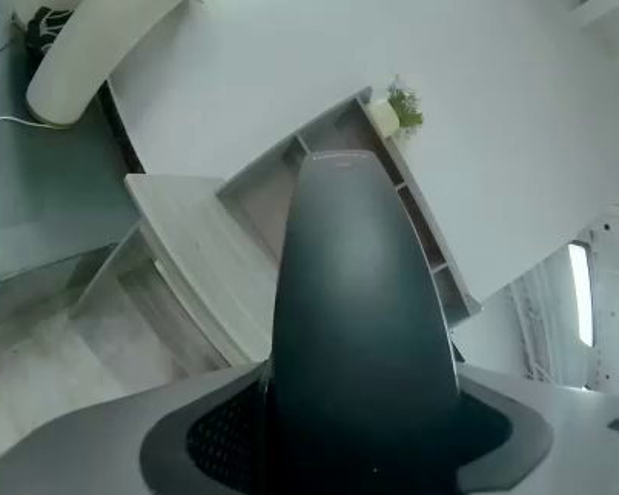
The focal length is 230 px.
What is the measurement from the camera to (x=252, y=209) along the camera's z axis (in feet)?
2.932

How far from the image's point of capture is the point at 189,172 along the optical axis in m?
0.941

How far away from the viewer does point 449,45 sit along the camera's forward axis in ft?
2.073

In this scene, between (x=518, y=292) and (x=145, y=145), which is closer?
(x=145, y=145)

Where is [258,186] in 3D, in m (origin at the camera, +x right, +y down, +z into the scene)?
(-0.194, -0.228, 0.866)

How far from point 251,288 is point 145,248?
374 mm

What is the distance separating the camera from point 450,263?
0.693 metres

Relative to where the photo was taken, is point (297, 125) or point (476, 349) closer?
point (297, 125)

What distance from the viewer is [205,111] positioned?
0.873 meters

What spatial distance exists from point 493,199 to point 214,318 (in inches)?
40.25

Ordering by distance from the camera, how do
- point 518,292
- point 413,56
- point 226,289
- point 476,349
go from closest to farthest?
point 226,289 < point 413,56 < point 518,292 < point 476,349

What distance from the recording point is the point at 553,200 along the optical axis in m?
0.668

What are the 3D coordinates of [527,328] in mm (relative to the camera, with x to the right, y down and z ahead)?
(3601, 1396, 2747)

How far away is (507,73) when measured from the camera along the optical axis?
0.597m

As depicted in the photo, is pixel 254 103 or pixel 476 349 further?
pixel 476 349

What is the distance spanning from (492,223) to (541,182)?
0.311m

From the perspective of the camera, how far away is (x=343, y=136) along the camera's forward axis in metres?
0.776

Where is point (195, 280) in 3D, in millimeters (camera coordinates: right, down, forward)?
(-253, 72, 499)

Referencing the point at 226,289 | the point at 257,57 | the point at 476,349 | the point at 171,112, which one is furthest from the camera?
the point at 476,349

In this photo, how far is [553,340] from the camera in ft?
7.350

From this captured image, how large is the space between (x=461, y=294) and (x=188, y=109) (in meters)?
1.332

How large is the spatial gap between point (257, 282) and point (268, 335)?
17.4cm

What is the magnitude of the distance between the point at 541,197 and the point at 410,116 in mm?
696
